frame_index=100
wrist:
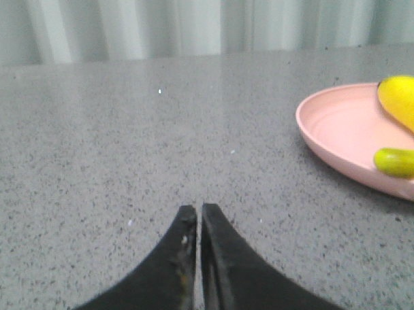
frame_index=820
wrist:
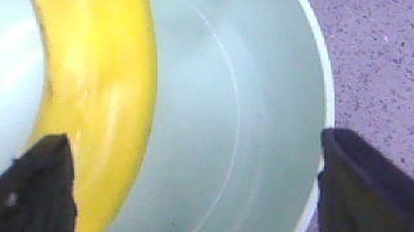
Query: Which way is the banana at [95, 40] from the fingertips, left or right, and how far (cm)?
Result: left: 2.7 cm
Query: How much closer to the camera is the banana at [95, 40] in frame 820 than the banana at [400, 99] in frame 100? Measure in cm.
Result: 14.1 cm
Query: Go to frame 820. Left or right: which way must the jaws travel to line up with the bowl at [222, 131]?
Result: right
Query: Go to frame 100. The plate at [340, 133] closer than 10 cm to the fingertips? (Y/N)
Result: N
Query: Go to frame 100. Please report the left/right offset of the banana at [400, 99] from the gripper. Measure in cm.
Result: right: 19.6 cm
